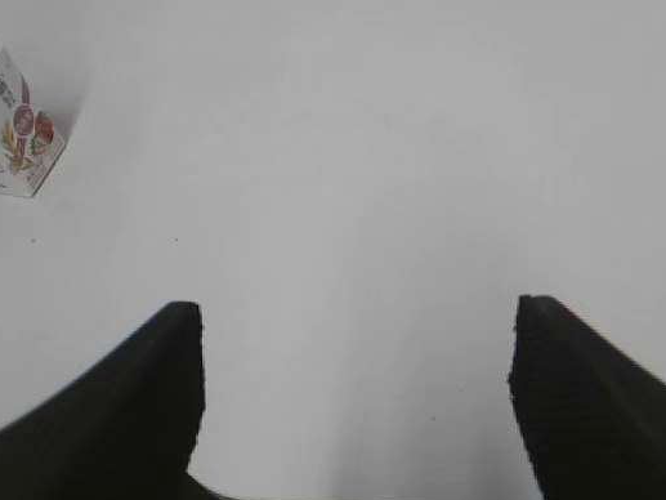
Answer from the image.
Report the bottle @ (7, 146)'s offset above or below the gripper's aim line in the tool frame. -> Move 57 mm down.
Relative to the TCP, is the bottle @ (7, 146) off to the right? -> no
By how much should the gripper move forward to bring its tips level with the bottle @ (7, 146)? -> The bottle @ (7, 146) is 296 mm ahead.
